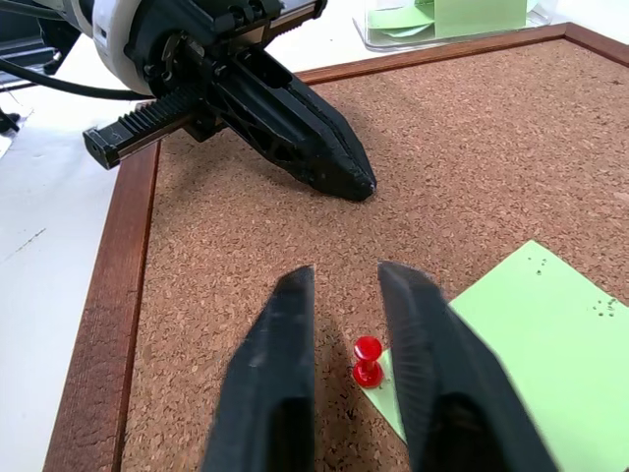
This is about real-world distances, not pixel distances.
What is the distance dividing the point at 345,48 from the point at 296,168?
188 mm

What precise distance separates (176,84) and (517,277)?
14.7 cm

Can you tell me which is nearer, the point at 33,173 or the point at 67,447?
the point at 67,447

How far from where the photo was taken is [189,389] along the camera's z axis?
0.106 metres

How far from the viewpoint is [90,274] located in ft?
0.495

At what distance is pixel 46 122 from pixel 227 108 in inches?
7.05

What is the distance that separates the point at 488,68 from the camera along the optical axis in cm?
22.9

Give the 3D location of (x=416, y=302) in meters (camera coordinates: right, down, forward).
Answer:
(0.022, 0.014, 0.078)

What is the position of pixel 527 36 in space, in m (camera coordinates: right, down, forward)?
(0.144, -0.130, 0.248)

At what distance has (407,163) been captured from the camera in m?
0.170

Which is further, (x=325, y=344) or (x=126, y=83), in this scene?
(x=126, y=83)

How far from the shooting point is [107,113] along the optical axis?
0.839 ft

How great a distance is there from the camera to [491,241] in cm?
13.3

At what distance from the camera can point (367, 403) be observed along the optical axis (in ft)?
0.325

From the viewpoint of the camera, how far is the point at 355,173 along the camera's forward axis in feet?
0.479

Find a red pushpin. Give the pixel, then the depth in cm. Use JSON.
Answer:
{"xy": [368, 361], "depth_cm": 9.5}

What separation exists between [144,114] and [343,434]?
0.129 m

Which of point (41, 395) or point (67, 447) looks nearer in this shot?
point (67, 447)
